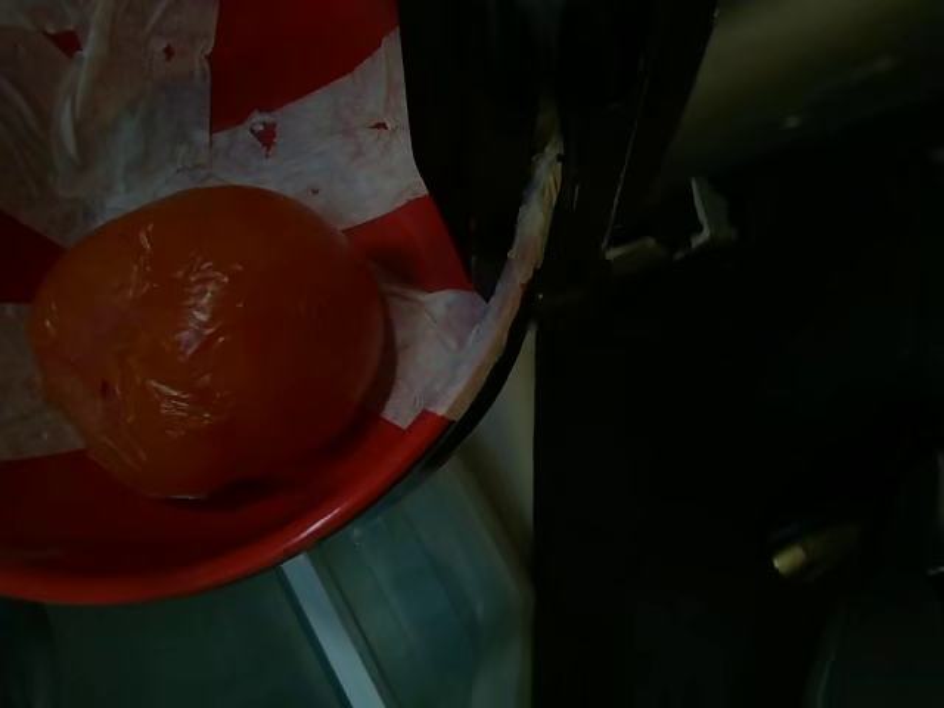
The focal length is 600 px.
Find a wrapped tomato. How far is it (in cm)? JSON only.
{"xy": [205, 338], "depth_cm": 8.9}
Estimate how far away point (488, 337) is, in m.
0.08
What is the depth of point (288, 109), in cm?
14.7
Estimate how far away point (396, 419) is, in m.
0.11
